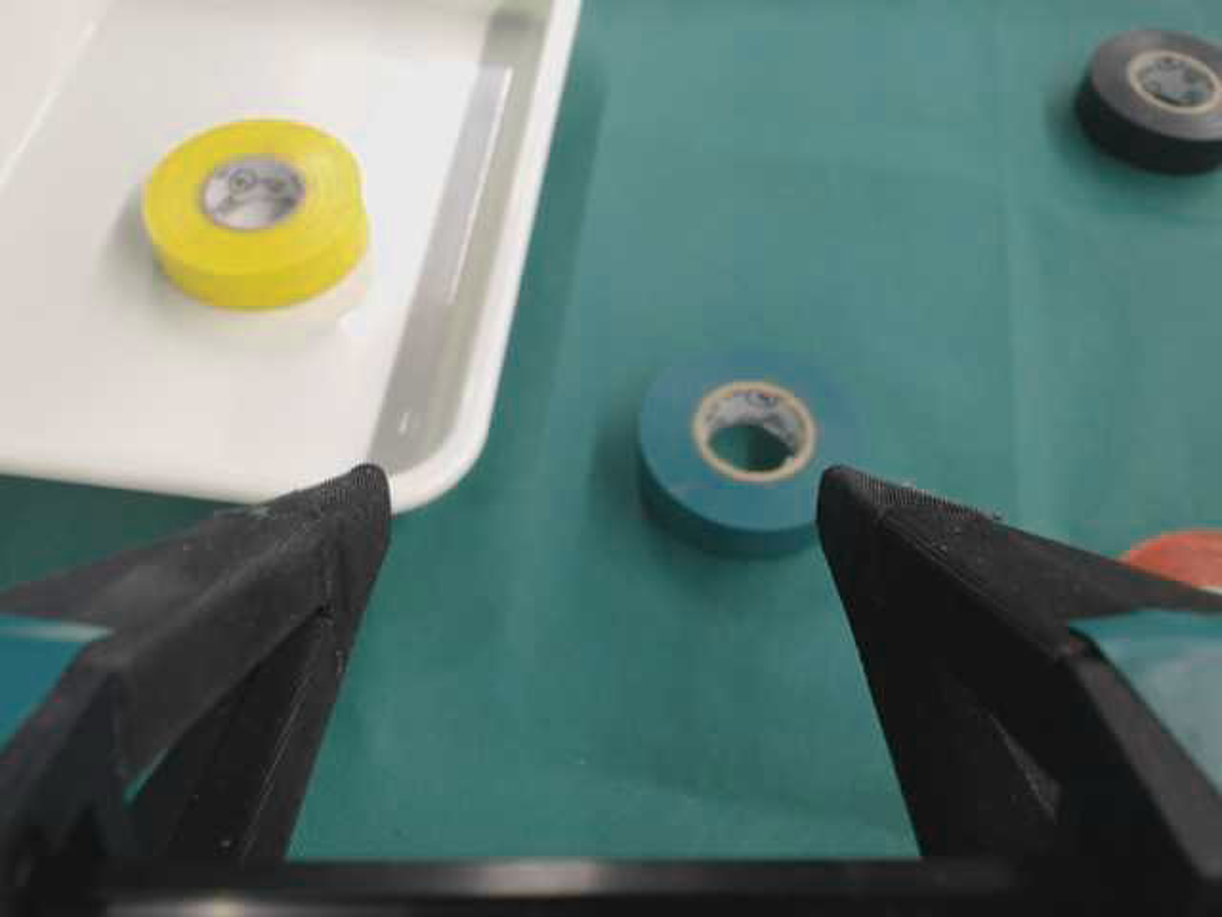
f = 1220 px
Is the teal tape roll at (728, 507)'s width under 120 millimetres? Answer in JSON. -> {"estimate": true}
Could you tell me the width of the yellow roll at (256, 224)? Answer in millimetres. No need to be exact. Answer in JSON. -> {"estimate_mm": 72}
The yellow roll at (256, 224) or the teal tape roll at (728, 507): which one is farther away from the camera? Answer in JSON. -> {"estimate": "yellow roll"}
